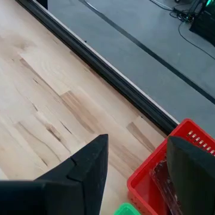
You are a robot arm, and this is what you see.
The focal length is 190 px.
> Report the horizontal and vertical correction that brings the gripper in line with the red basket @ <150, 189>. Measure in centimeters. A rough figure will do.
3 centimetres to the right, 15 centimetres down
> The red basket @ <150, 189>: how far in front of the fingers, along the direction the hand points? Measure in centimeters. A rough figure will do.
~13 centimetres
